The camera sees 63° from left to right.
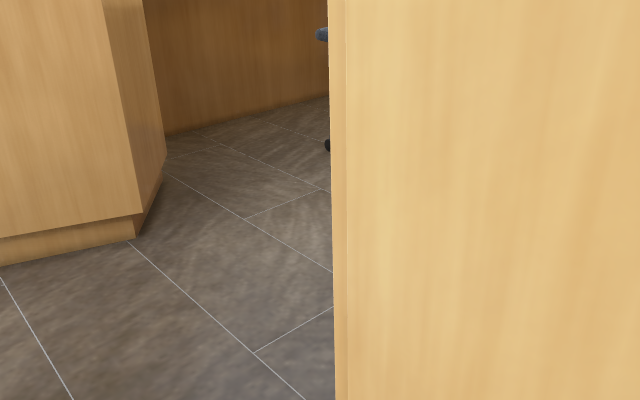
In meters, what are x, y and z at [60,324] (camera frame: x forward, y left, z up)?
(1.112, 0.550, -0.264)

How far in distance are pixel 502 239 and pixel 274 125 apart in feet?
7.082

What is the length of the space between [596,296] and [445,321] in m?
0.070

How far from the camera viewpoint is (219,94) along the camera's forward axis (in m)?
2.309

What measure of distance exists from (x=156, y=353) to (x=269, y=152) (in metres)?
1.100

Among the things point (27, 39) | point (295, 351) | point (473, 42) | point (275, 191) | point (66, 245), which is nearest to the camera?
point (473, 42)

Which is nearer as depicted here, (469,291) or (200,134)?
(469,291)

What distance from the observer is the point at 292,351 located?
1.019 m

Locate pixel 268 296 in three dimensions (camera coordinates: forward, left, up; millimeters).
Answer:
(1181, 116, -217)

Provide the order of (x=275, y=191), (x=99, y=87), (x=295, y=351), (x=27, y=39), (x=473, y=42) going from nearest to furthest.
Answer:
(x=473, y=42) → (x=295, y=351) → (x=27, y=39) → (x=99, y=87) → (x=275, y=191)

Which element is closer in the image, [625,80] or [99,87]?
[625,80]

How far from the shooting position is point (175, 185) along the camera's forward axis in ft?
5.741

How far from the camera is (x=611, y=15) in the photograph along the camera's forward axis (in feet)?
0.464

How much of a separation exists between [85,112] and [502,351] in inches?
48.50

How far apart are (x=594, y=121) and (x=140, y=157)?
1.367 metres

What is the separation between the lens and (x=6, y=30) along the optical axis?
1115 mm

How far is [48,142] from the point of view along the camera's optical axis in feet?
4.045

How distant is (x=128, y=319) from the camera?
1.121m

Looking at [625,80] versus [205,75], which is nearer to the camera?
[625,80]

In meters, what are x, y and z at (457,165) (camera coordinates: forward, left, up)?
(0.196, -0.051, 0.013)

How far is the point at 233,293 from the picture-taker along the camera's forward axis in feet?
3.920

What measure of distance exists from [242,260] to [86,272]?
381 millimetres

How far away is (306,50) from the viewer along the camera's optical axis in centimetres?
255.5
